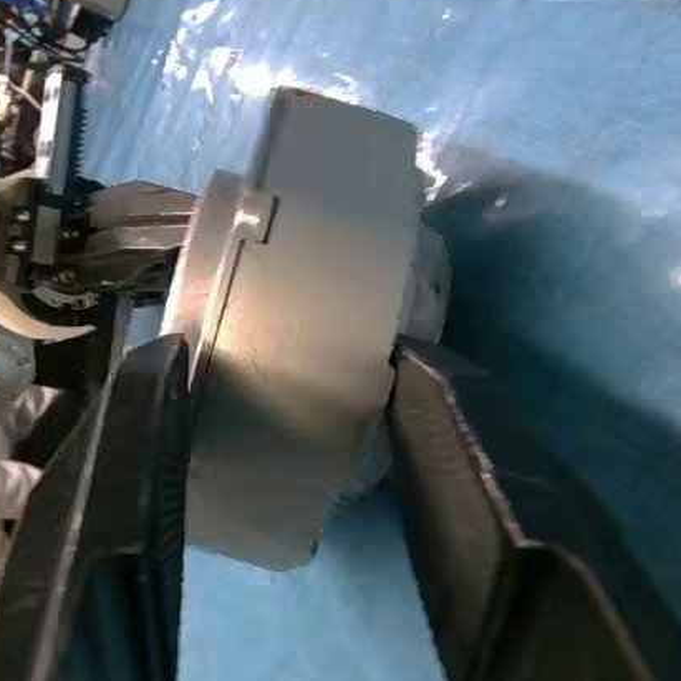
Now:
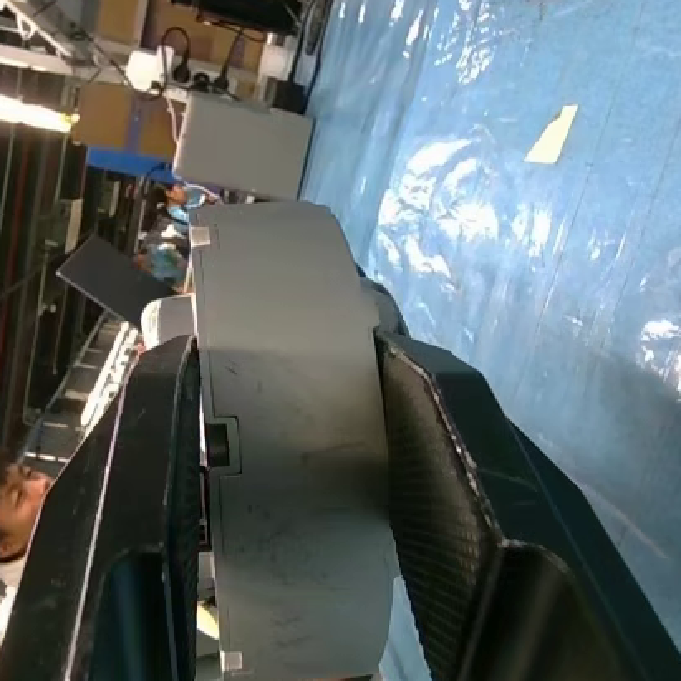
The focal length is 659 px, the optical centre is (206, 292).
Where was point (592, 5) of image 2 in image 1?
out of view
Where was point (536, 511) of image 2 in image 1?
on the gripper
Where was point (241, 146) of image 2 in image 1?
out of view
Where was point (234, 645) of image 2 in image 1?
moved
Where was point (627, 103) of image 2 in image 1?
out of view
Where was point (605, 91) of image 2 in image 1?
out of view
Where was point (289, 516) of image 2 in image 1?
moved
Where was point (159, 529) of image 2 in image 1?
on the gripper
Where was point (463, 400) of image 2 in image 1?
on the gripper
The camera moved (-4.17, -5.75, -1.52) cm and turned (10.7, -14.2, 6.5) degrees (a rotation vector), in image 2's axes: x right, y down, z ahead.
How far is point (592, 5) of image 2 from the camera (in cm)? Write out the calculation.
In image 1: out of view, so can't triangulate
Estimated depth: about 16.8 cm
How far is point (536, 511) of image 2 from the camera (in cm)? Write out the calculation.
In image 1: it moves with the camera, so can't triangulate
Estimated depth: about 6.1 cm
